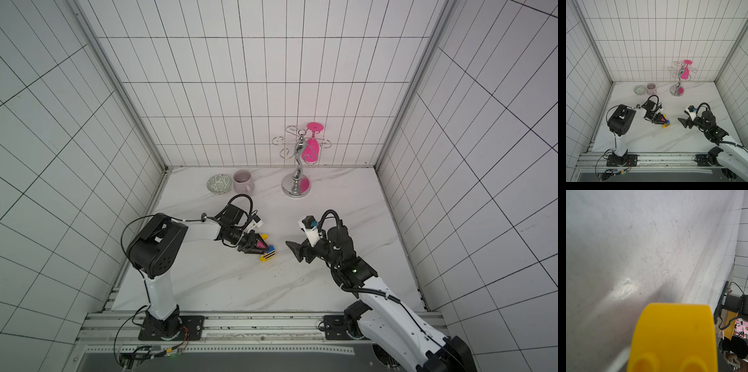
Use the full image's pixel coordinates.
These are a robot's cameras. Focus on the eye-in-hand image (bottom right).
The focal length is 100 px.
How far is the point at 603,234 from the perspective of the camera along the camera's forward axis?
0.173ft

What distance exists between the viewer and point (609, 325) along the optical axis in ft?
0.217

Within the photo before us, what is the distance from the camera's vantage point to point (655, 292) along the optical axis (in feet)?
0.278

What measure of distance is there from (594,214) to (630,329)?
0.210 ft

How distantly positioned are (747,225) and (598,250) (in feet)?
2.054

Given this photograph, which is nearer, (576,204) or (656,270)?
(576,204)

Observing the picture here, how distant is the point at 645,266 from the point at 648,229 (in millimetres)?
22

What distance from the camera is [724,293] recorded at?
38.4cm

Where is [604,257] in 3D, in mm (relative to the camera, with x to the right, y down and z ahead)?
(-23, -10, 55)

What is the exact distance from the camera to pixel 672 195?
7.2cm

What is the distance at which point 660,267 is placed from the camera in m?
0.081

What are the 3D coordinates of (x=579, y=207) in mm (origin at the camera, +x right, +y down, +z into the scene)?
(-28, -26, 47)

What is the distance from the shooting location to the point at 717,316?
347mm

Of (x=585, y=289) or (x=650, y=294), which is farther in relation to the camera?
(x=650, y=294)

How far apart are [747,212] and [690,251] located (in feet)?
1.759

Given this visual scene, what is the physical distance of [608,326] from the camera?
0.066m

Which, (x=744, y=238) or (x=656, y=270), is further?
(x=744, y=238)

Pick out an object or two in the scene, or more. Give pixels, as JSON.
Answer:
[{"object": "rounded yellow brick", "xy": [672, 331]}]
